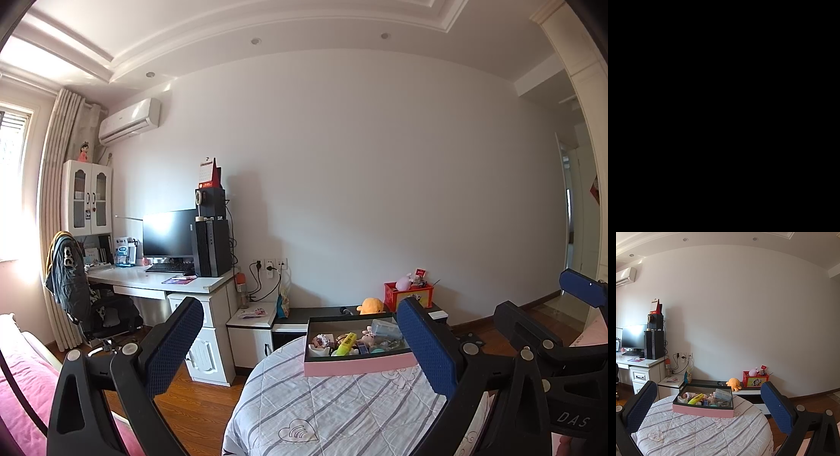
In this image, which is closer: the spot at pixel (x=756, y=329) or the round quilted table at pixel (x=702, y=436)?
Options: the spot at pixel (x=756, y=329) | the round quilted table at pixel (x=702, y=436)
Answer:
the round quilted table at pixel (x=702, y=436)
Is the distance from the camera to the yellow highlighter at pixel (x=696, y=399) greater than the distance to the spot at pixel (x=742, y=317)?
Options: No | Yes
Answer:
No
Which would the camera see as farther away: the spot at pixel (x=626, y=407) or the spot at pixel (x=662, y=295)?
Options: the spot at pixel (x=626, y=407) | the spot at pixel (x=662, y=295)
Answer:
the spot at pixel (x=662, y=295)
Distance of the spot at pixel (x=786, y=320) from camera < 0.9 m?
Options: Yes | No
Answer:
No
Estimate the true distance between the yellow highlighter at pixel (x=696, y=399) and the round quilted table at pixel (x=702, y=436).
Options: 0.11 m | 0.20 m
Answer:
0.20 m
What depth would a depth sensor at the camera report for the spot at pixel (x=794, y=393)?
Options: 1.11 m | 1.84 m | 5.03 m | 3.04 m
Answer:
1.84 m
